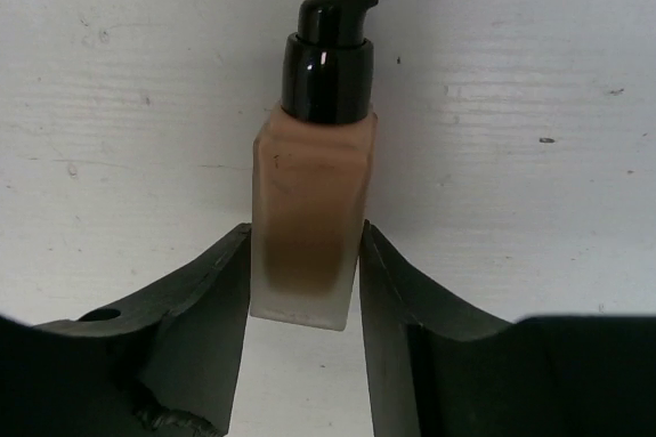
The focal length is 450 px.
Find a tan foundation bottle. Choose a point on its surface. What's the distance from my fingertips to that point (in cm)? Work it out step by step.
Where the fingertips would meet: pixel (306, 234), depth ≈ 14.9 cm
Tan foundation bottle: pixel (314, 146), depth ≈ 11.4 cm
Forward = object depth − fingertip depth = 11.4 − 14.9 = -3.5 cm
Right of the fingertips ≈ 0.3 cm
Down from the fingertips ≈ -2.6 cm
Total distance = √(forward² + right² + down²) = √((-3.5)² + 0.3² + (-2.6)²) = 4.4 cm
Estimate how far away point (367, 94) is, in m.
0.117
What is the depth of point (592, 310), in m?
0.165
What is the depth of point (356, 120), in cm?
11.7
